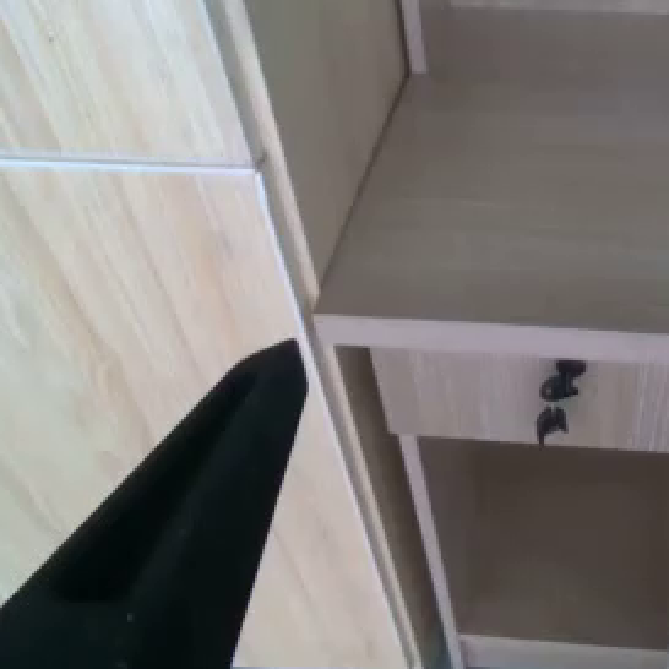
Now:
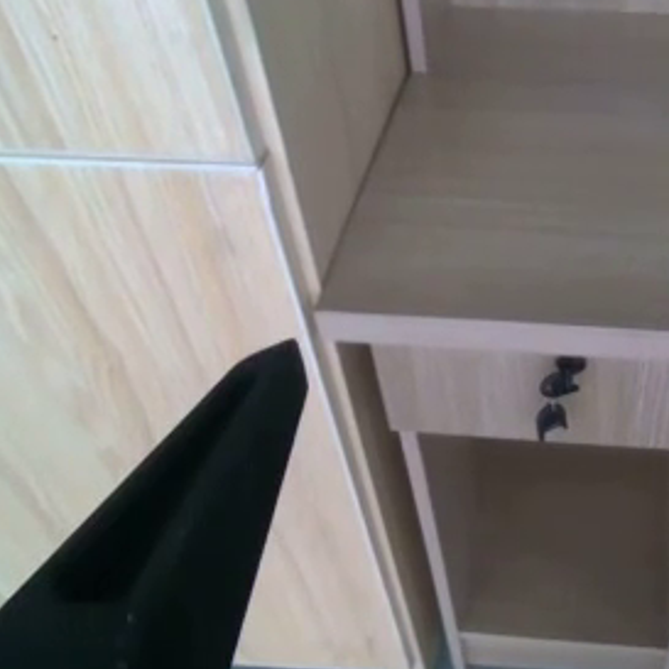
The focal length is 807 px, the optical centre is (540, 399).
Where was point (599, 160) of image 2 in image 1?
[599, 162]
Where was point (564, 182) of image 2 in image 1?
[564, 184]
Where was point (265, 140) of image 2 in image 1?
[264, 144]
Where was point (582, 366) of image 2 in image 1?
[582, 369]
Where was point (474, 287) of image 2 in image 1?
[473, 291]
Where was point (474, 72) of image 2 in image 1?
[473, 73]
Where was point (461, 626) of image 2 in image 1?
[461, 628]
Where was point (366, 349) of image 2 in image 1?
[365, 352]
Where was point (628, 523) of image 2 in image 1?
[628, 524]
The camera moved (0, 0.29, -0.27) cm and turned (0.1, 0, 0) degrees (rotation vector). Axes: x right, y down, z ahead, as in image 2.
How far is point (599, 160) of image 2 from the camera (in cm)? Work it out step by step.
Same point in image 1: (599, 162)
Lens distortion: small
Corrected for the turn = (599, 162) rotated by (-0.1, 0, 0) degrees = (599, 164)
Disparity in y = 164 - 160 = 4 px, too small to triangulate
Depth ≈ 62.3 cm
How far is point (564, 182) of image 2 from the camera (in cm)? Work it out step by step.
Same point in image 1: (564, 184)
Lens distortion: small
Corrected for the turn = (564, 184) rotated by (-0.1, 0, 0) degrees = (564, 186)
Disparity in y = 186 - 182 = 4 px, too small to triangulate
Depth ≈ 60.4 cm
